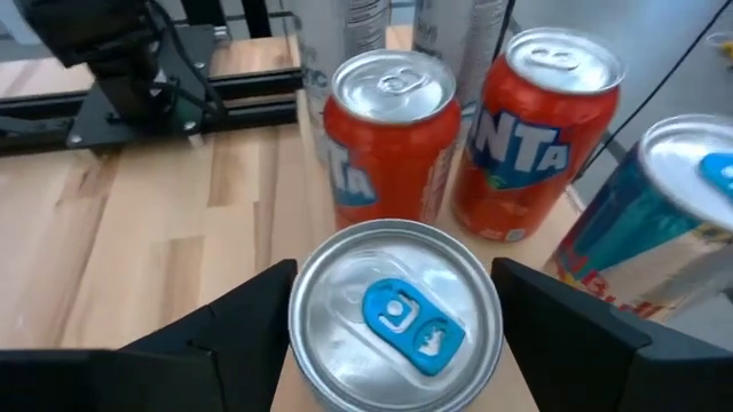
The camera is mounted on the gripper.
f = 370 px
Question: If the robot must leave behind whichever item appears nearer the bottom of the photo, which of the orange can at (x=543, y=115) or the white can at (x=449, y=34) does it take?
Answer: the white can

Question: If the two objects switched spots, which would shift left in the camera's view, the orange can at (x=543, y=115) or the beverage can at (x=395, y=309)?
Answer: the orange can

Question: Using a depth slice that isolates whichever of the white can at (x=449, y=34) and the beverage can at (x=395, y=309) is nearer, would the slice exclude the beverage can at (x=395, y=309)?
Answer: no

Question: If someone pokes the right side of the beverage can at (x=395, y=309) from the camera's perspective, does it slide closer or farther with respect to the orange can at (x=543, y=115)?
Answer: farther

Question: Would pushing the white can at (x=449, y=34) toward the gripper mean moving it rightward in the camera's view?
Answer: no

